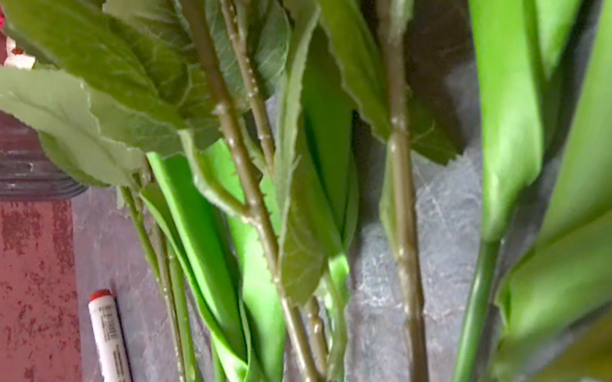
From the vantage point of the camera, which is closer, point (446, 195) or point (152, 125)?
point (446, 195)

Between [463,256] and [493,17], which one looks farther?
[463,256]

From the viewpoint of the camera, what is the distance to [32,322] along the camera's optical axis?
24.72 inches

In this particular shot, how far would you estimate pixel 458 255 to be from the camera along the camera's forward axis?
126 mm

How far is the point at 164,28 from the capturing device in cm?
16.1

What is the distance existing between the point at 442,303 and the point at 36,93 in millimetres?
238

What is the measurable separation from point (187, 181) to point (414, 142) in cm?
11.6

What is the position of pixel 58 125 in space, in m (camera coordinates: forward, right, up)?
(0.299, -0.119, 0.033)

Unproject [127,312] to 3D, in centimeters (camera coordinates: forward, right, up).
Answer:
(41.4, -11.7, -7.9)

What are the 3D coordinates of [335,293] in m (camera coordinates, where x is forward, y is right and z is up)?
(0.164, 0.011, -0.030)

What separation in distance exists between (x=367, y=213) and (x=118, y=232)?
1.010ft

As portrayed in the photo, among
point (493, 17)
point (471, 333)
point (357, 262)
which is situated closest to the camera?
point (493, 17)

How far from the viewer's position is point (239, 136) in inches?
5.51

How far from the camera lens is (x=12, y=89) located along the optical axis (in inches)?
11.48

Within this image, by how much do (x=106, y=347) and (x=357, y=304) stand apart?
0.993ft

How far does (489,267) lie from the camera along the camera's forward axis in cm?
11.1

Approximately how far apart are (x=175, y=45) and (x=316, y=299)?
8.2 centimetres

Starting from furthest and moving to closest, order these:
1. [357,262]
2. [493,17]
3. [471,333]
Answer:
[357,262] → [471,333] → [493,17]

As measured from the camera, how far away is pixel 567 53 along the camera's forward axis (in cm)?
9.1

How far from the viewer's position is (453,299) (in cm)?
12.9

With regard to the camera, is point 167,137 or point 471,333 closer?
point 471,333

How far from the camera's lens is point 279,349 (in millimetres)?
200

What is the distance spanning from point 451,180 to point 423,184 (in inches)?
0.43
